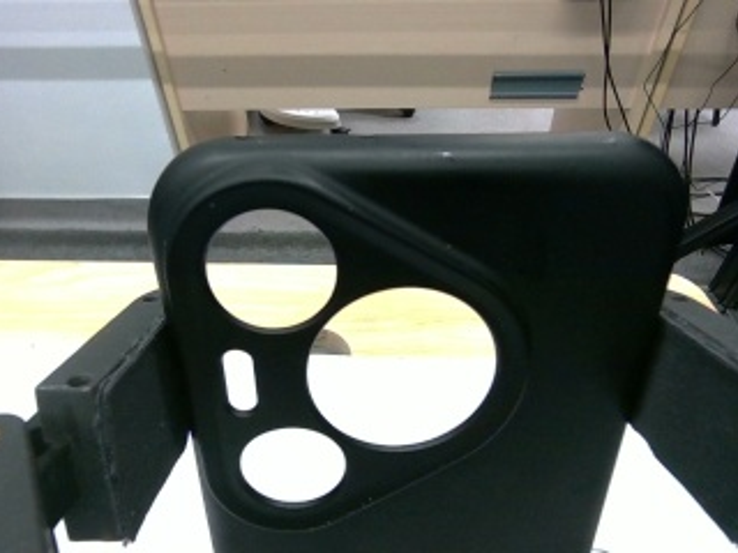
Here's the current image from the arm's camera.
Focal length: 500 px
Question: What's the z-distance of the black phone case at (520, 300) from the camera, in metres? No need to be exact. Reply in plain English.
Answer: The black phone case at (520, 300) lies at roughly 0.08 metres from the camera.

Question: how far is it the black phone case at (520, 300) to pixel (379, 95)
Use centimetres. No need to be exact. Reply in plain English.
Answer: Measured point to point, the black phone case at (520, 300) and pixel (379, 95) are 124 centimetres apart.

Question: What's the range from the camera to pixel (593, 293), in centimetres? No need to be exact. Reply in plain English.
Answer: The depth of pixel (593, 293) is 8 centimetres.

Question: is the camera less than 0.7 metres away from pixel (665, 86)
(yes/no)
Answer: no

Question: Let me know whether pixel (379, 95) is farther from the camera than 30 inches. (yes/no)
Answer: yes

